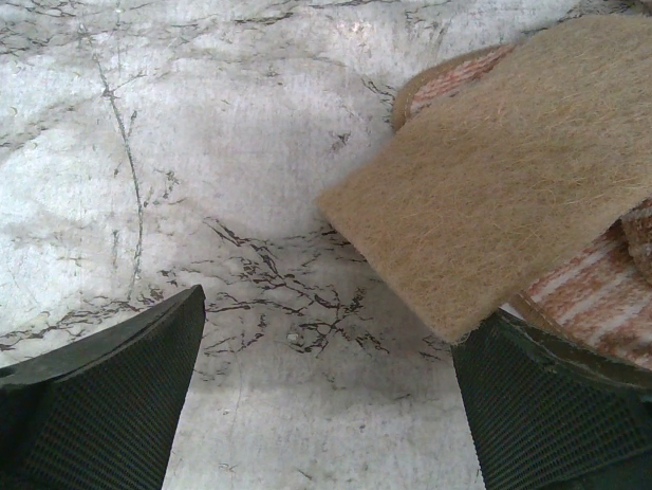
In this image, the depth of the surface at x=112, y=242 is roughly one hundred eighty-six millimetres.
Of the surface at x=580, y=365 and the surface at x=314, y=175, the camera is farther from the surface at x=314, y=175.
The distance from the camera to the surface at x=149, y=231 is one hundred eighty-seven millimetres.
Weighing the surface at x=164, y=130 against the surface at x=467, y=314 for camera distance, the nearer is the surface at x=467, y=314.
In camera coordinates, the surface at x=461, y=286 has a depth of one hundred twenty-one millimetres.
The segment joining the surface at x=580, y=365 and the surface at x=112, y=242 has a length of one hundred eighty-one millimetres.
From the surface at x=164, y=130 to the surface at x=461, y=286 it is one hundred fifty-six millimetres.
